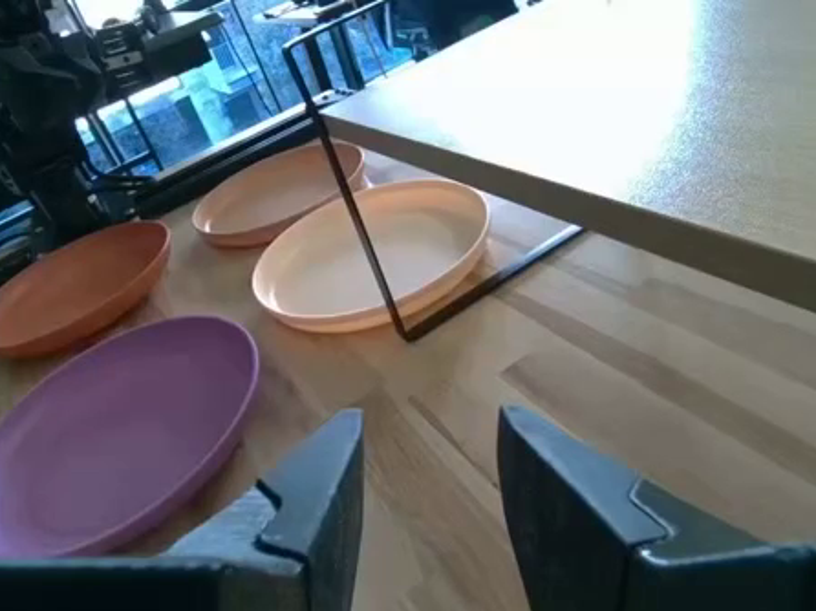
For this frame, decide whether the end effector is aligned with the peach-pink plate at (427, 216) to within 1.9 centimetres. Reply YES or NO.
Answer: NO
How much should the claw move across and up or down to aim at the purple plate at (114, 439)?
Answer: left by 18.0 centimetres, then down by 14.6 centimetres
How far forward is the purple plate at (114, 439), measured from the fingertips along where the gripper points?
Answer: 23.7 centimetres
